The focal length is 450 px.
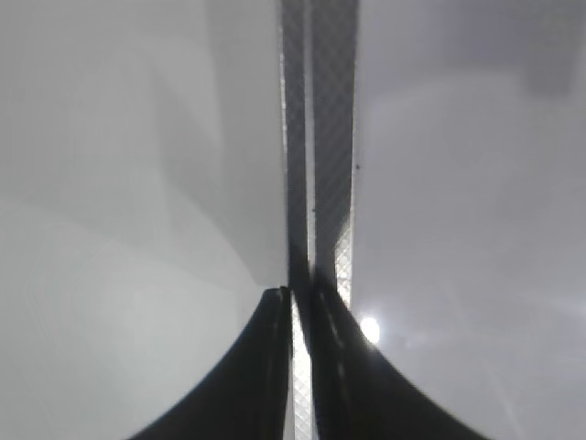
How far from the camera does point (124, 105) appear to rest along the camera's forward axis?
12.6cm

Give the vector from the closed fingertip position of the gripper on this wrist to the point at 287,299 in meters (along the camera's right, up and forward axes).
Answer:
(-0.003, 0.009, -0.013)

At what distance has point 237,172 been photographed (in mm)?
135

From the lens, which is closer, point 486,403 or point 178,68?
point 178,68

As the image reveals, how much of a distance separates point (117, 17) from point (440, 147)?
93 mm

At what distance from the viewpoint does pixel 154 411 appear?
0.17 meters

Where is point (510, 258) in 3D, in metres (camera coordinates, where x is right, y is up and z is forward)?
(0.069, -0.017, 0.145)

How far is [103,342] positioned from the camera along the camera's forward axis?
16.0 cm

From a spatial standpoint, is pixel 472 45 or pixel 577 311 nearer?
pixel 472 45

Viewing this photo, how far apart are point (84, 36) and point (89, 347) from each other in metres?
0.10

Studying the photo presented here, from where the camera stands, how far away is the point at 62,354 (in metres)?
0.16

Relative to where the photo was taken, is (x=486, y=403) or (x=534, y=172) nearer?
(x=534, y=172)

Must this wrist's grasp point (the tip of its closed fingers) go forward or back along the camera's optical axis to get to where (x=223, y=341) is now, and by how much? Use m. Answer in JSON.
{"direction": "forward", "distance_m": 0.041}

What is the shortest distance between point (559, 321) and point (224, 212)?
0.393 ft

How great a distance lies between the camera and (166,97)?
4.92 inches

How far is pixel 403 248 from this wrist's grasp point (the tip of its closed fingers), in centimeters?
4.3

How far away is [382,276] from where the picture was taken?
0.480 ft

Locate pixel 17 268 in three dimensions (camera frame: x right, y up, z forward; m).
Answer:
(-0.089, -0.020, 0.146)

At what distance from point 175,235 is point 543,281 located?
0.395 feet

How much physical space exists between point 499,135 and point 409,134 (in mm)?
25

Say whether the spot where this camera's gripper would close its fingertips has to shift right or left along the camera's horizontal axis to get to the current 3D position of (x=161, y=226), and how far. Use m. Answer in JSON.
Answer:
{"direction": "left", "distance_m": 0.044}

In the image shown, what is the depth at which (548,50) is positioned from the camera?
119mm

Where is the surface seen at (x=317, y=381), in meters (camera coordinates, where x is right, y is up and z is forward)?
(0.005, -0.039, 0.100)

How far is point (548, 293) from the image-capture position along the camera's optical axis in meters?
0.15
